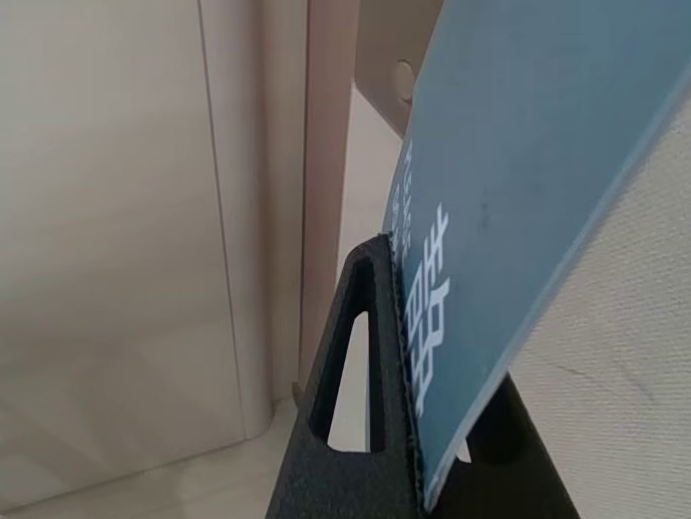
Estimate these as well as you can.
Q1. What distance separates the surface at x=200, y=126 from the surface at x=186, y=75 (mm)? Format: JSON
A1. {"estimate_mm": 57}

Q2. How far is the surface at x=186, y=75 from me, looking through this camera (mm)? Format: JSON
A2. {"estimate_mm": 611}

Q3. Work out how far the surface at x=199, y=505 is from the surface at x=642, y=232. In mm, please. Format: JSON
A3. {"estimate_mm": 959}

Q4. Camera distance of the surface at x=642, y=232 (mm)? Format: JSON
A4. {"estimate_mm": 169}

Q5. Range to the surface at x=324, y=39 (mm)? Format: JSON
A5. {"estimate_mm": 594}

